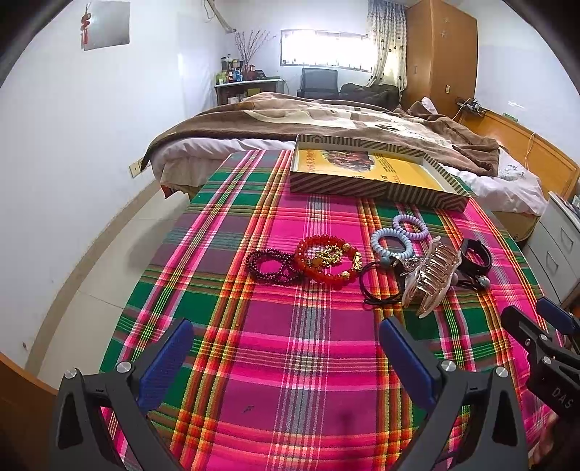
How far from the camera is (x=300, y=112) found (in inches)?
36.04

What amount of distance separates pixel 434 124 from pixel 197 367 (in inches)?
76.83

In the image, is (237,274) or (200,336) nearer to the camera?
(200,336)

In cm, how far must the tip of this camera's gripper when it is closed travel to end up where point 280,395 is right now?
6.6

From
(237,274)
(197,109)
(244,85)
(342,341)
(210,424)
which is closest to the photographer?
(210,424)

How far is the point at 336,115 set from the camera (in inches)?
39.50

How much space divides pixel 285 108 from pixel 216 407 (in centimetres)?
131.8

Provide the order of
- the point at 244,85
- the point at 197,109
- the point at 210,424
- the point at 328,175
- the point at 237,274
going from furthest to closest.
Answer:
the point at 244,85 → the point at 197,109 → the point at 328,175 → the point at 237,274 → the point at 210,424

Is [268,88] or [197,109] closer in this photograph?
[197,109]

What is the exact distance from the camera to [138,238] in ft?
3.439

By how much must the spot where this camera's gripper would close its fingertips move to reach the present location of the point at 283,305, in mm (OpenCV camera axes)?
(-3, 11, 60)

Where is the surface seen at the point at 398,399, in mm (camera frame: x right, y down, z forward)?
(83, 109, 125)

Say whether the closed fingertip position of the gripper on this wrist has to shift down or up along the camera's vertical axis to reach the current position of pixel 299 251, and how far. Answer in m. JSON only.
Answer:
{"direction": "up", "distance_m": 0.037}

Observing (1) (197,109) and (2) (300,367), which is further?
(1) (197,109)

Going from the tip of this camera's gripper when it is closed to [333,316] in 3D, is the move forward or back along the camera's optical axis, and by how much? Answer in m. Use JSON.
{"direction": "forward", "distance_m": 0.053}

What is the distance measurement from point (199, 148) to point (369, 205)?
1.929ft

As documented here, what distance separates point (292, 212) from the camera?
0.293 meters

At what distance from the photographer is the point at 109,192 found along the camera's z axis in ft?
3.229

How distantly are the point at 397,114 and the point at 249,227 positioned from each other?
2.059 meters

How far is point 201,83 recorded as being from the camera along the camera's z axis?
1654 mm

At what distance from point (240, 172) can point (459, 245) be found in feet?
1.273

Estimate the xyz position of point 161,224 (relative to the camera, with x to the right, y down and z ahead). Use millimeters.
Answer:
(-725, -169, 1136)

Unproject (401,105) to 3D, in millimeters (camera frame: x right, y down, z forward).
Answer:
(1405, -1825, 2026)

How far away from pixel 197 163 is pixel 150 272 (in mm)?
571

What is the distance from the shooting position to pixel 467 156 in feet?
2.655

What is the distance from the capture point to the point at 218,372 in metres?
0.146

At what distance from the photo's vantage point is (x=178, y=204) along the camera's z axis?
1.272 meters
